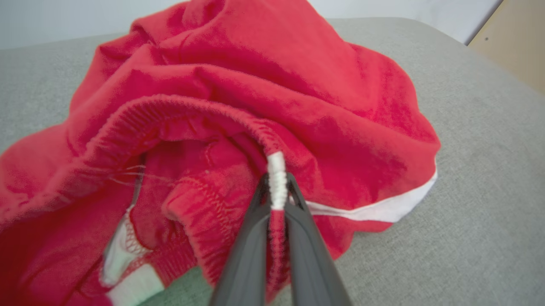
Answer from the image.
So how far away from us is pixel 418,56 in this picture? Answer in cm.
~31.6 cm
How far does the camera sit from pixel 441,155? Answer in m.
~0.172 m
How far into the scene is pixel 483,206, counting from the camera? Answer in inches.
~5.9 in
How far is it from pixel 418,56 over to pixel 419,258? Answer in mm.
~318 mm
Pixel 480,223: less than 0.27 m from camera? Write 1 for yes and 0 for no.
1
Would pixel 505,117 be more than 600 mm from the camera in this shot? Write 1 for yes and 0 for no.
0
